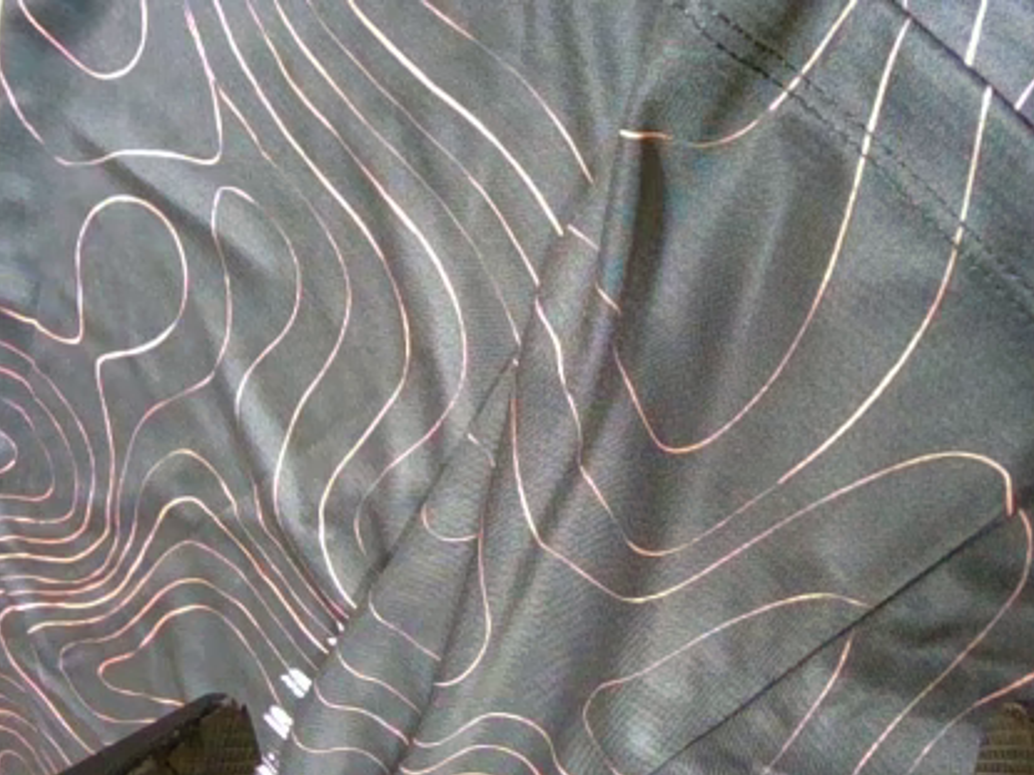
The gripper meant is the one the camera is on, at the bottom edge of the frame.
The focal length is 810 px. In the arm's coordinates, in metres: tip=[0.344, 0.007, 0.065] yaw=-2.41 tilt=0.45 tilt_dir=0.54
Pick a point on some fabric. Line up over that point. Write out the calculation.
Fabric: pixel (659, 394)
Going straight down, the gripper lands at: (782, 507)
Offset right in the image ≈ -0.027 m
Offset up in the image ≈ 0.019 m
Image right, in the arm's axes = (cos(yaw), sin(yaw)) = (cos(-2.41), sin(-2.41)) = (-0.744, -0.668)
Image up, in the arm's axes = (-sin(yaw), cos(yaw)) = (0.668, -0.744)
Move = offset right * image right + offset up * image up = -0.027 * (-0.744, -0.668) + 0.019 * (0.668, -0.744) = (0.033, 0.004) m
Target = tip + move = (0.344, 0.007) + (0.033, 0.004) = (0.377, 0.011) m
Length of the move = sqrt(0.033^2 + 0.004^2) = 0.033 m
Lined up to begin with (within 0.02 m)? 0.033 >= 0.02, so no
